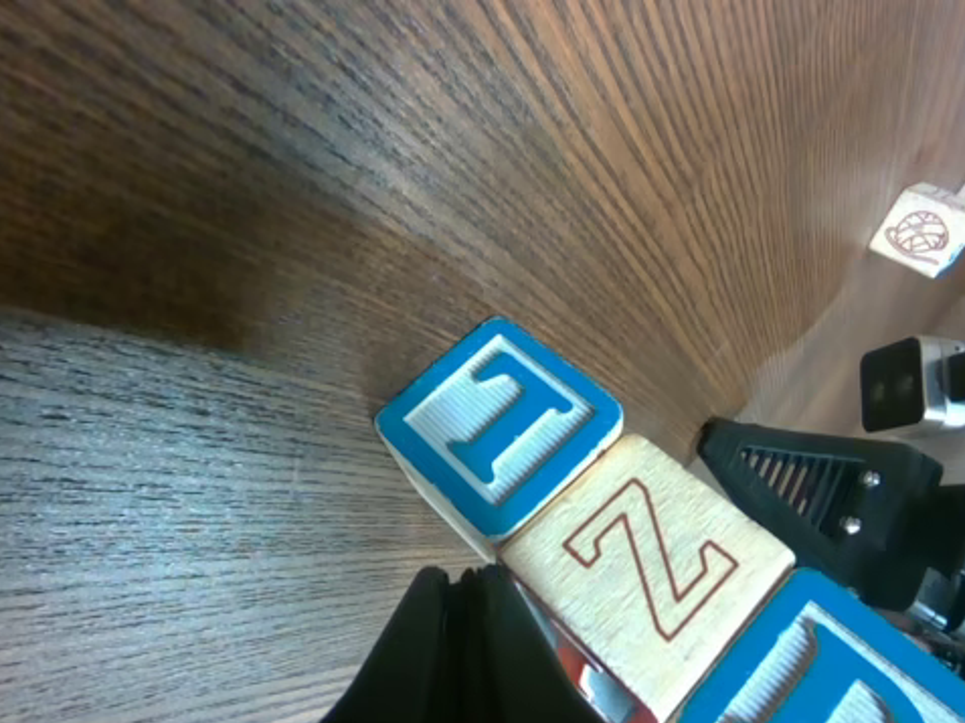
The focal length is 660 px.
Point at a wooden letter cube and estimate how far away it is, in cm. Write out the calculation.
Position in the image: (652, 568)
Opposite edges: (571, 488), (730, 641)
Span in pixels = sqrt((730 - 571)**2 + (641 - 488)**2) = 221 px
True span ~ 2.8 cm
Distance = focal length * true span / span in pixels = 660 * 2.8 / 221 = 8.4 cm
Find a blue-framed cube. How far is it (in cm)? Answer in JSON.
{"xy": [818, 649], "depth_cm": 8.1}
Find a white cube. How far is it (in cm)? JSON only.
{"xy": [925, 231], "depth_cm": 28.2}
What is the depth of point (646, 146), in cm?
12.1
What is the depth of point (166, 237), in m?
0.067
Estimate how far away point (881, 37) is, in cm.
16.8
